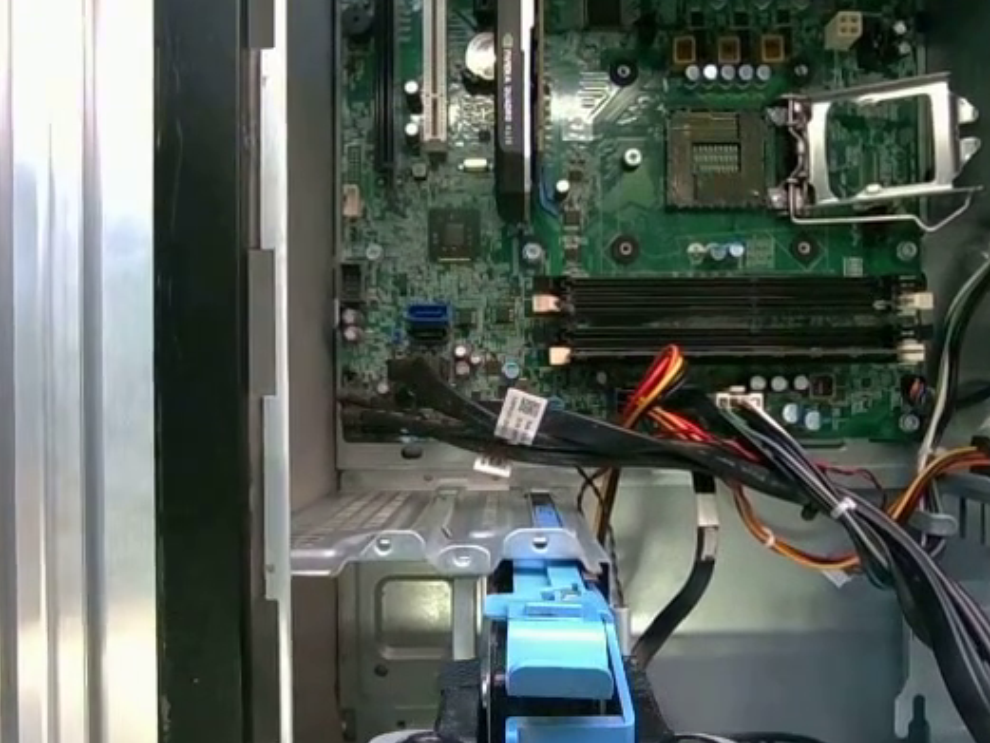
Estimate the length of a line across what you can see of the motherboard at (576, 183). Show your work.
Real span ≈ 23.7 cm
Edge pixels: (342, 183), (926, 183)
Apparent span = 926 - 342 = 584 px
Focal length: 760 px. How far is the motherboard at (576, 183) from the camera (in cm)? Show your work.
Distance = focal length * real span / apparent span = 760 * 23.7 / 584 = 30.8 cm
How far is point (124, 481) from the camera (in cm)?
33.2
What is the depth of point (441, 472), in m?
0.327
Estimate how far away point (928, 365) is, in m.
0.317
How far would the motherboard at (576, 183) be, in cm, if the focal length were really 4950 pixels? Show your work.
Distance = focal length * real span / apparent span = 4950 * 23.7 / 584 = 200.9 cm
